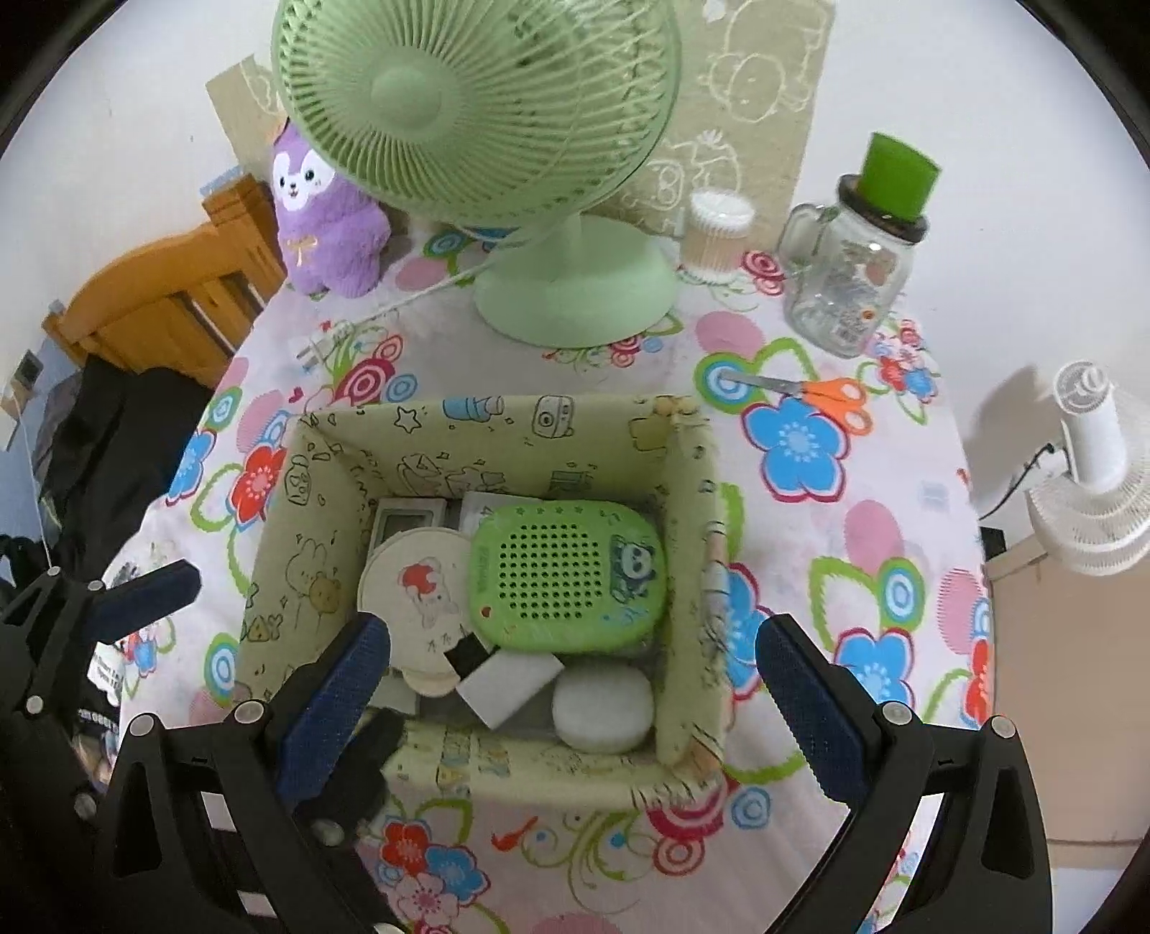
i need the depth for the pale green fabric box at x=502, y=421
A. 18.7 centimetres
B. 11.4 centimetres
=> A
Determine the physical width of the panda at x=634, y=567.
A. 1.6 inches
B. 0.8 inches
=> B
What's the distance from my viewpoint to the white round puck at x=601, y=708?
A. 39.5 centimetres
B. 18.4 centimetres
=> B
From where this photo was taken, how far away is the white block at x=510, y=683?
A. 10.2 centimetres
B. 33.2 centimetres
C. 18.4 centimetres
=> C
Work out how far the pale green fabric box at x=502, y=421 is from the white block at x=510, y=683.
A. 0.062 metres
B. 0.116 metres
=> B
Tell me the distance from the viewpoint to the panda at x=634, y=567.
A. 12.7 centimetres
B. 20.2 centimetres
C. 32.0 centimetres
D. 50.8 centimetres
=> B
